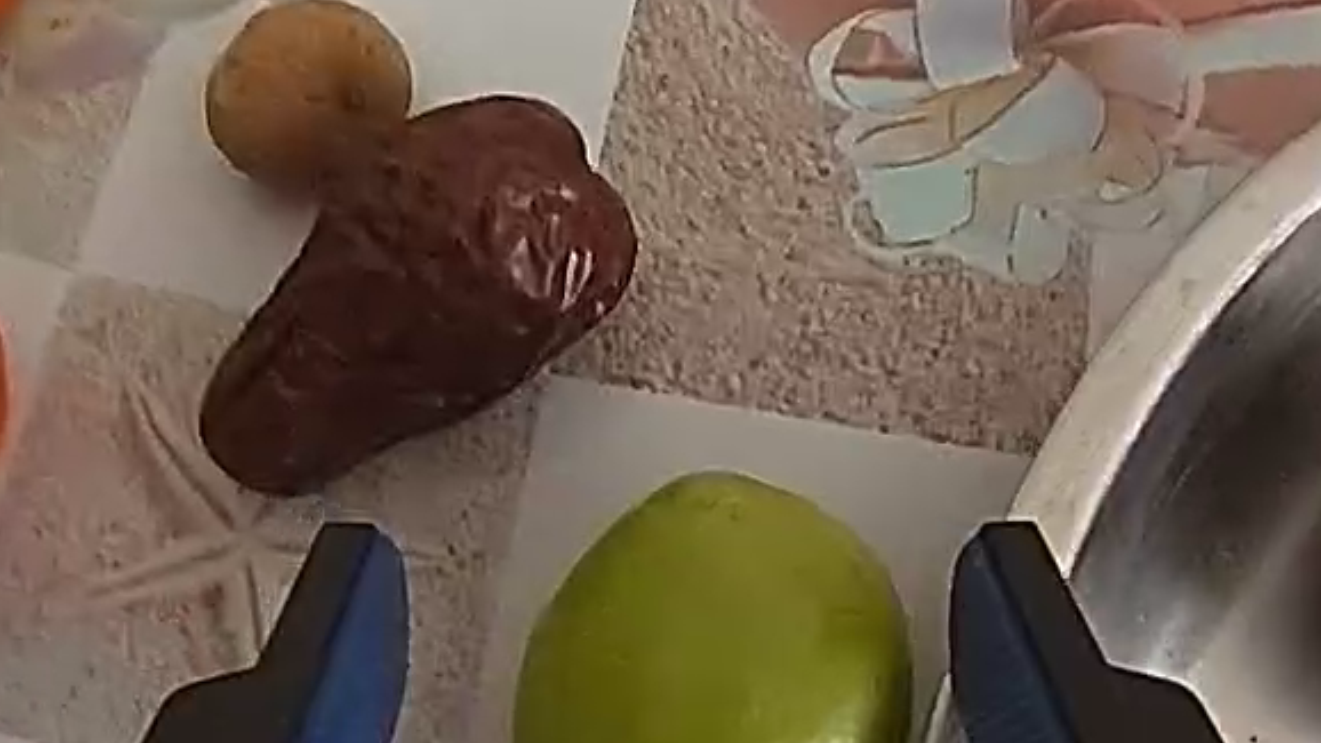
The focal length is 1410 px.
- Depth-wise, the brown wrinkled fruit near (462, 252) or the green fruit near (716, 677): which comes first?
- The green fruit
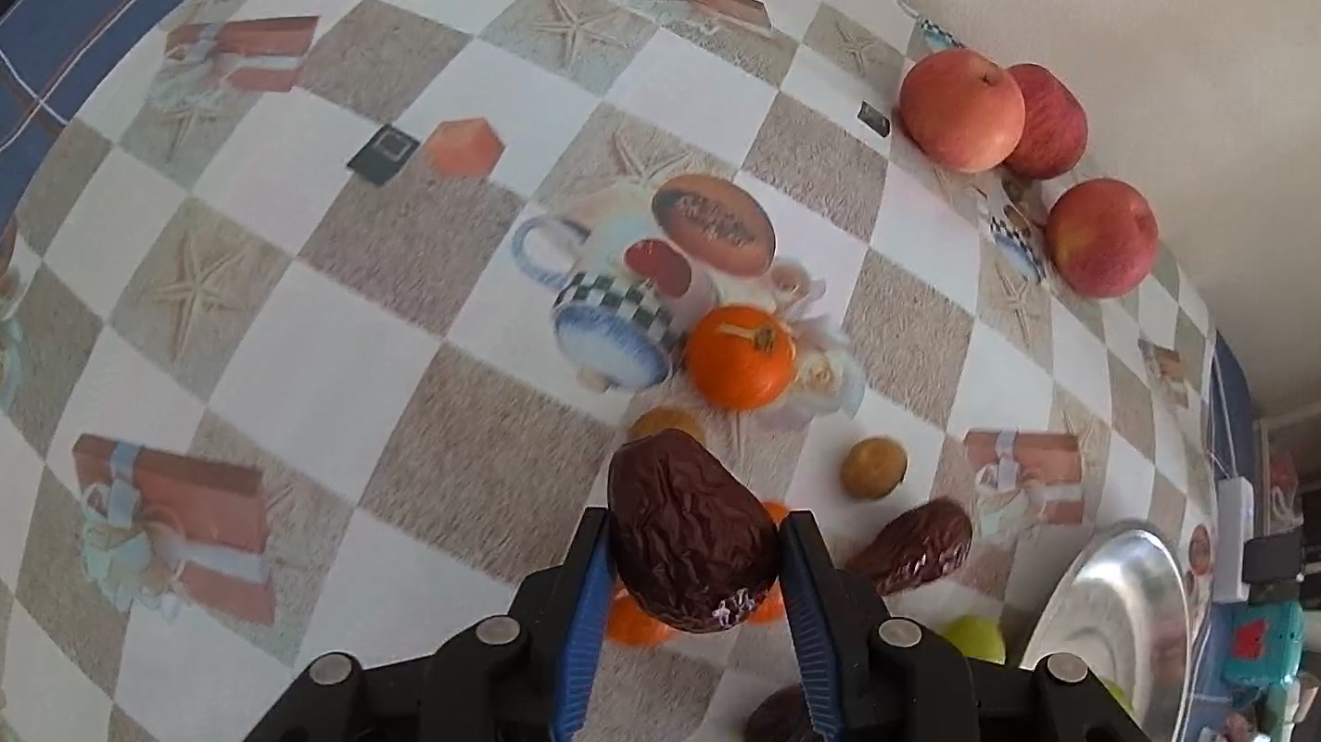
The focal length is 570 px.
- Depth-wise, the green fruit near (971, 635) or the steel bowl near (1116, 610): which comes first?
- The green fruit
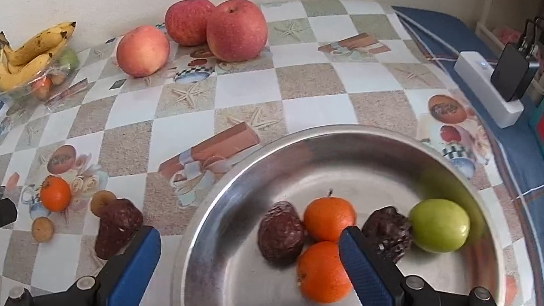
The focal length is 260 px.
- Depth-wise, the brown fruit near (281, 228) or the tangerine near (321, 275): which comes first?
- The tangerine
